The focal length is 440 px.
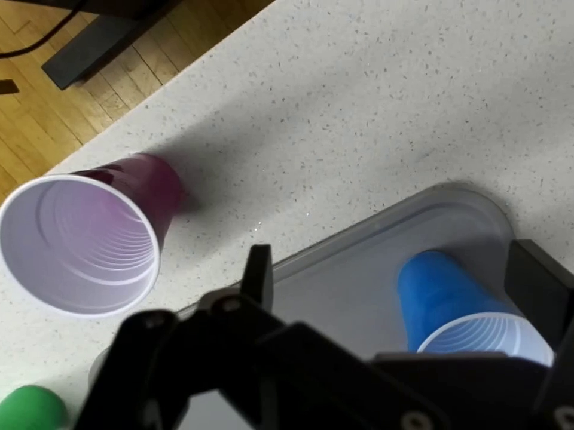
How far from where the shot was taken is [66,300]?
279 mm

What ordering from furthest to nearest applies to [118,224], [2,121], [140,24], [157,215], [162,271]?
[2,121], [140,24], [162,271], [118,224], [157,215]

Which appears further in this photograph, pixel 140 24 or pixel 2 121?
pixel 2 121

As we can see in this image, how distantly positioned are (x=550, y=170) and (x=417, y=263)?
0.437ft

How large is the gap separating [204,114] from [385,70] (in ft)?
0.471

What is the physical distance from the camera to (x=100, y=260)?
31.7cm

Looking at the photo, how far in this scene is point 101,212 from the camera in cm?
34.6

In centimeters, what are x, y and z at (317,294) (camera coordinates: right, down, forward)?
(2.8, 7.3, 39.7)

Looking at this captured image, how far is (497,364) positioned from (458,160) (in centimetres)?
28.7

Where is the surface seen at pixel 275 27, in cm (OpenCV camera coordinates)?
(-0.8, -13.8, 31.9)

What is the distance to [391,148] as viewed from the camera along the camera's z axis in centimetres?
34.8

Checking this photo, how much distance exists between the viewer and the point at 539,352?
0.302m

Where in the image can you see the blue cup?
(441, 298)

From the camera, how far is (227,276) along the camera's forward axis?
1.300 feet

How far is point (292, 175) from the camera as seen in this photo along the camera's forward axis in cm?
36.0

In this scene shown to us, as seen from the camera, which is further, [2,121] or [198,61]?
[2,121]

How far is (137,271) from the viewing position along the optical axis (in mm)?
304

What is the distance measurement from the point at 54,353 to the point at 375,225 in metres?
0.331
